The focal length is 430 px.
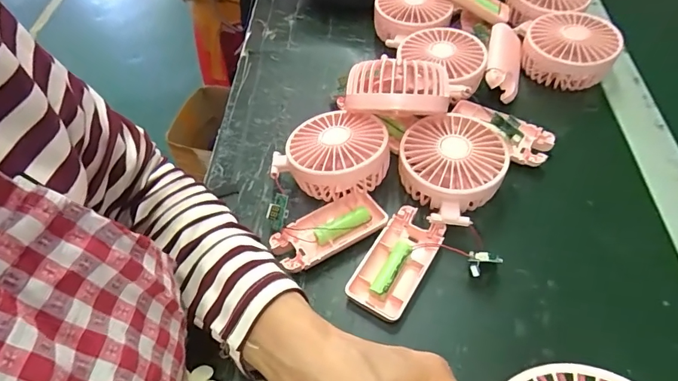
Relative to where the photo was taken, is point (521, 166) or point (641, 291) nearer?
point (641, 291)

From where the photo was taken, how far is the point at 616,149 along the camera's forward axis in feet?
1.318

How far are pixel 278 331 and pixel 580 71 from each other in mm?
381

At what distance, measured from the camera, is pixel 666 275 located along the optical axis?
332 mm

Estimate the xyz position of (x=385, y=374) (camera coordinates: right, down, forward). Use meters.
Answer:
(0.024, 0.094, 0.216)

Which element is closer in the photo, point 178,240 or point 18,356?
point 18,356

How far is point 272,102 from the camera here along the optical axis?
1.543 feet

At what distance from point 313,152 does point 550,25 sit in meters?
0.295

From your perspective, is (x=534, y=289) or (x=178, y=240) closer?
(x=178, y=240)

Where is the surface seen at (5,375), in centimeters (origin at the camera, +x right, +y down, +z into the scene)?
(-11.6, 6.4, 14.3)

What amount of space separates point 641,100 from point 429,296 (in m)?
0.312

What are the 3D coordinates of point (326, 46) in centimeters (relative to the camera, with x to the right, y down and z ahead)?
(-1.6, -17.4, 51.8)

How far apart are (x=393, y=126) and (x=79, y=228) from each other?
299mm

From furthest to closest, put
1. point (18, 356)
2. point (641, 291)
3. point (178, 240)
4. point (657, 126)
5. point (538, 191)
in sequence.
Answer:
point (657, 126), point (538, 191), point (641, 291), point (178, 240), point (18, 356)

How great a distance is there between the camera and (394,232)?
358 mm

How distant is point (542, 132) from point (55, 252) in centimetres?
39.5

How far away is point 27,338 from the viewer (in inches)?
5.87

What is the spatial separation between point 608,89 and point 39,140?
49.7 centimetres

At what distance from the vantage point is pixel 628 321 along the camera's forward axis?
0.310 m

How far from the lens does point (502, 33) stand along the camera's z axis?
1.497 feet

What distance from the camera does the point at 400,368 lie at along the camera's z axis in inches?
8.76

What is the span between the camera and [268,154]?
42.3 cm

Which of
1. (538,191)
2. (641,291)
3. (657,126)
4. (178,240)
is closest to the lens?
(178,240)
